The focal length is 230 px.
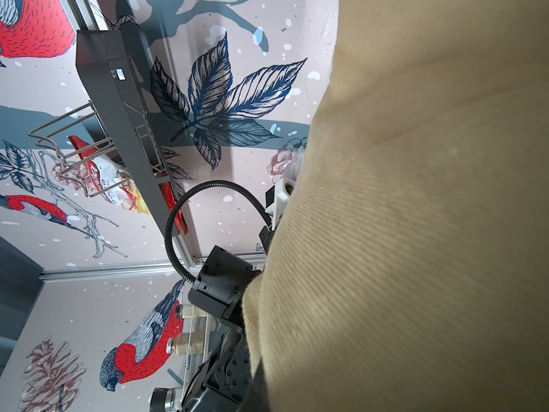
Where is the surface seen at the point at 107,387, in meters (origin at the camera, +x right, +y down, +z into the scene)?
(-0.534, 0.546, 0.802)

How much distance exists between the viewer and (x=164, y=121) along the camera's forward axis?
0.578 metres

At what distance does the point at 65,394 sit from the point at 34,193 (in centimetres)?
58.9

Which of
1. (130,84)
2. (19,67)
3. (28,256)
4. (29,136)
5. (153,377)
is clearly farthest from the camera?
(28,256)

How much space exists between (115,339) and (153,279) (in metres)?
0.212

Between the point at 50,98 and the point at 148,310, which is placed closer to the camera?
the point at 50,98

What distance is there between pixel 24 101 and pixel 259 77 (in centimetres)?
48.7

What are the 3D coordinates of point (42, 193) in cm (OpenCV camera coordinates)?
(-64.4, -3.2, 70.7)

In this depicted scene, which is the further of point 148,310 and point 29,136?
point 148,310

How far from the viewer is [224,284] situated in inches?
11.41

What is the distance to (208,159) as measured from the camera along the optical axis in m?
0.673

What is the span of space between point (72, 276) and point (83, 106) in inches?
28.98

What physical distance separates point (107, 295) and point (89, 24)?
89.5 cm

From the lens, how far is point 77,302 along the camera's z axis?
0.940 m

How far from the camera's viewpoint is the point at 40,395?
0.787 meters

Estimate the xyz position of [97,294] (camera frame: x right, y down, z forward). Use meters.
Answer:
(-0.676, 0.317, 0.958)

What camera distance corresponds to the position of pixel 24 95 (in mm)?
515

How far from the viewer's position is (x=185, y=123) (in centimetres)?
58.7

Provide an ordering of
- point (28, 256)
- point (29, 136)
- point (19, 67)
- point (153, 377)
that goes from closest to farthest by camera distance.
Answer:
point (19, 67)
point (29, 136)
point (153, 377)
point (28, 256)

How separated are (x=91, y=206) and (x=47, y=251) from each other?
1.027 ft

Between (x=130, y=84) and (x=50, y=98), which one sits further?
(x=50, y=98)

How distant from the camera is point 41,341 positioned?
34.10 inches

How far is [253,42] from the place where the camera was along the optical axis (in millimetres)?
463
